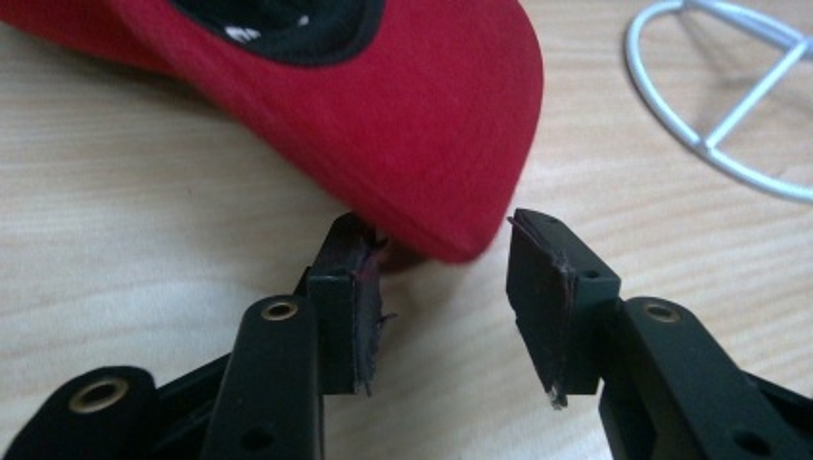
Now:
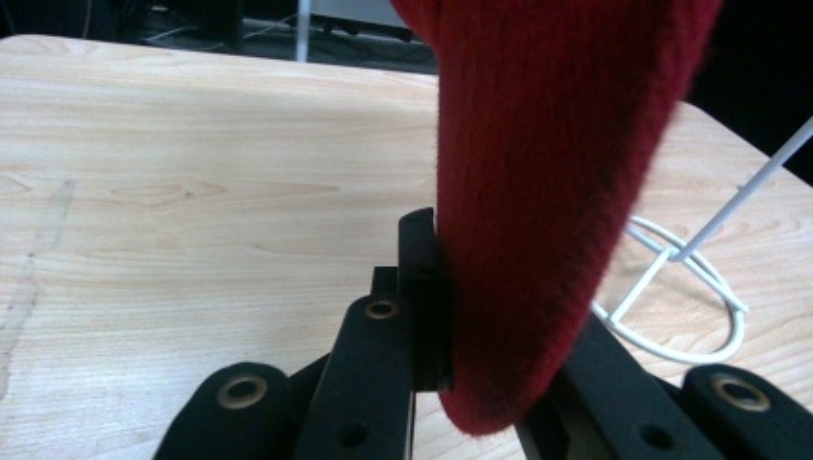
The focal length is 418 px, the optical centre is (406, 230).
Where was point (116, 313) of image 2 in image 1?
[4, 141]
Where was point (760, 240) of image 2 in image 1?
out of view
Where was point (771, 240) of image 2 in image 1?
out of view
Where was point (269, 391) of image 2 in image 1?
on the gripper
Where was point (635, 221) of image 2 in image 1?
[744, 15]
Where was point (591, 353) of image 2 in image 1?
on the gripper
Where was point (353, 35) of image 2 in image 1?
out of view
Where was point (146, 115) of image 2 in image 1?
out of view
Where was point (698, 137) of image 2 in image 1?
out of view
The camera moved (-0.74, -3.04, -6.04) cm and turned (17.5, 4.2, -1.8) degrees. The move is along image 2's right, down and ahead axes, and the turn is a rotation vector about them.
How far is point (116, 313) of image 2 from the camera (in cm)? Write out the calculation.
In image 1: (4, 141)
Lens distortion: small
Without the rotation = (4, 141) rotated by (-17.5, -4.2, 1.8) degrees = (-48, 255)
Disparity in x = -48 - 116 = -164 px
Pixels from centre = -48 - 406 = -454 px
Depth = (focal length · move right - pixels from centre · move ahead) / disparity = (418 · (-0.74) - (-454) · (-6.04)) / (-164) = (-309.32 - 2742.16) / (-164) = -3051.48 / (-164) = 18.6 cm
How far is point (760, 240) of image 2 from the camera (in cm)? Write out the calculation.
In image 1: out of view, so can't triangulate
Depth by eye ≈ 37.4 cm
